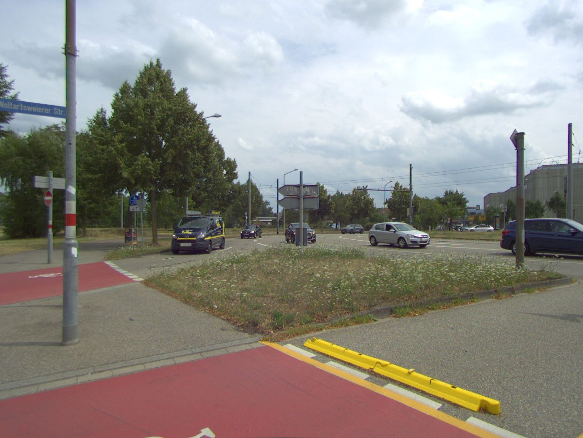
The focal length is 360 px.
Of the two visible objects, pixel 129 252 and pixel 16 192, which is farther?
pixel 16 192

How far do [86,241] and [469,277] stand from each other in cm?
2545

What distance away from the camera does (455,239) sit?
25.3 metres

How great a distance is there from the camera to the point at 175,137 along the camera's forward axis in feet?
74.2

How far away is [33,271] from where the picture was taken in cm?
1111

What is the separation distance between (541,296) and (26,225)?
4467 centimetres

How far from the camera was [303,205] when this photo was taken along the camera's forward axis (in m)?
15.1

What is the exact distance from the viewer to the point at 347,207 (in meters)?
74.5

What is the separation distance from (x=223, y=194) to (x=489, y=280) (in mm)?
39579

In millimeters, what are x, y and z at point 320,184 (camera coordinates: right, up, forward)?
(5674, 6303, 69533)

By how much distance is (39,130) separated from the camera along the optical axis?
3548 cm

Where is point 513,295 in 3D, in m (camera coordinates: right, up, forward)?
(4.31, -1.43, 7.01)

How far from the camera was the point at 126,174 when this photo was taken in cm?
2008

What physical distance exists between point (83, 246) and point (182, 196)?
12648mm

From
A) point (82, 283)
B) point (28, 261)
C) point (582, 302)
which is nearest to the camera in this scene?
point (582, 302)

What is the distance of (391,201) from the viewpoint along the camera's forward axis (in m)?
76.9

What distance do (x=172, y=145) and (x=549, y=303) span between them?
21.0m

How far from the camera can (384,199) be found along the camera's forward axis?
78.4 m

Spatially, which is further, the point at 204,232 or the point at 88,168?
the point at 88,168

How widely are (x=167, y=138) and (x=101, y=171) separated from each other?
14.4 feet

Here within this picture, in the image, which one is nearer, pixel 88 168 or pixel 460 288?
pixel 460 288

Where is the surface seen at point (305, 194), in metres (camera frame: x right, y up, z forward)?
(0.61, 1.00, 15.17)

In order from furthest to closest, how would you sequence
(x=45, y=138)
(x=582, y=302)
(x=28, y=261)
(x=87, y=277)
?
(x=45, y=138)
(x=28, y=261)
(x=87, y=277)
(x=582, y=302)
